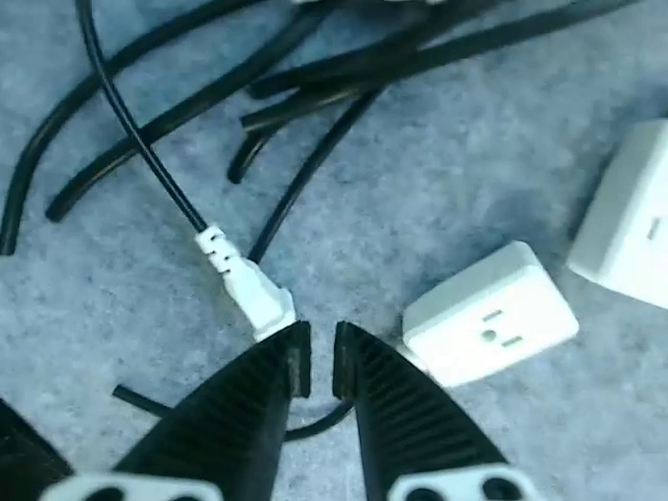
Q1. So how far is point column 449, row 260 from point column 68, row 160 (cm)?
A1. Roughly 13.2 cm in a straight line.

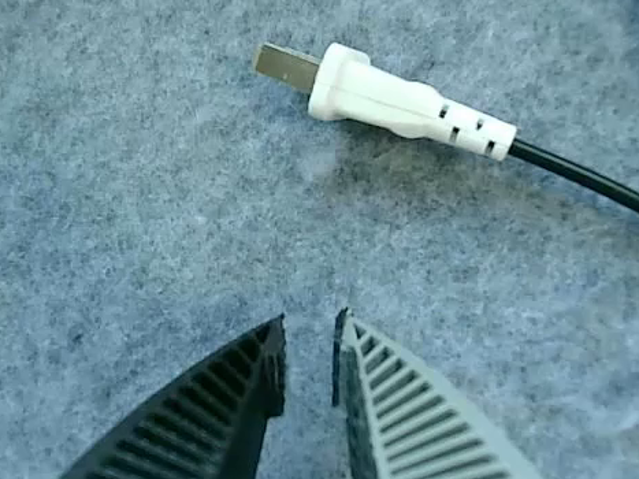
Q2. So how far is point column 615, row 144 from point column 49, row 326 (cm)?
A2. Roughly 15.9 cm in a straight line.

